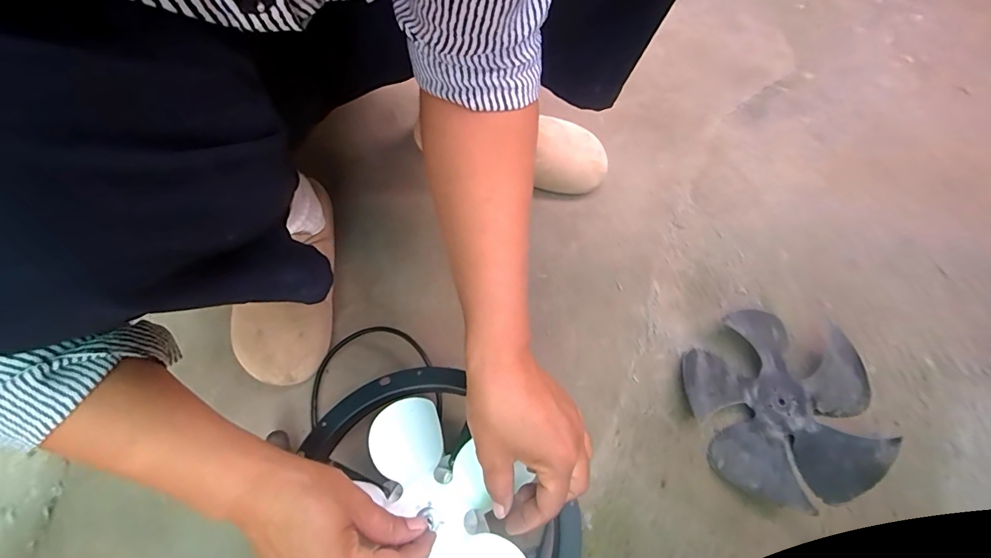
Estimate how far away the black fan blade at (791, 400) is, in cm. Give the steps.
Edge pixels: (736, 310), (835, 505)
Actual span ≈ 22.3 cm
Span in the image = √((835 - 736)² + (505 - 310)²) = 219 px
Focal length ≈ 430 px
Distance from the camera = focal length · actual span / span in the image = 430 · 22.3 / 219 = 43.8 cm
